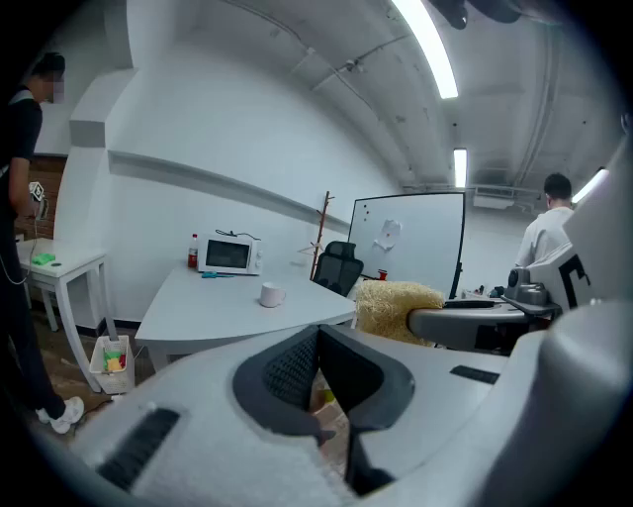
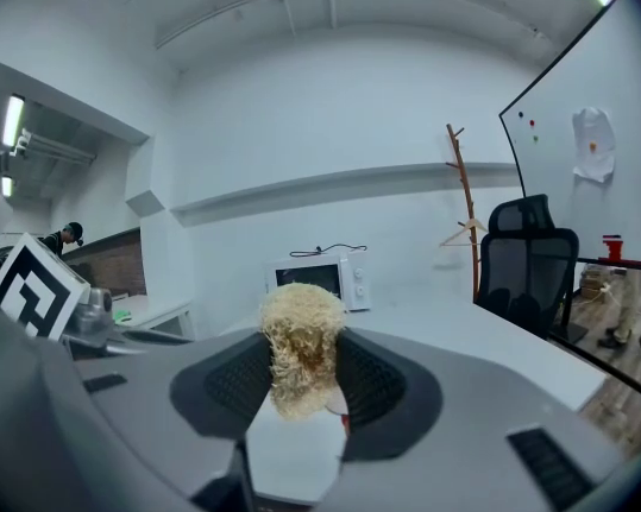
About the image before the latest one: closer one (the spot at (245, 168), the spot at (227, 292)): the spot at (227, 292)
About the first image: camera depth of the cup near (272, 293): 0.59 meters
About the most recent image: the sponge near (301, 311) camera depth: 0.10 meters
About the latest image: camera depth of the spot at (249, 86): 0.99 meters
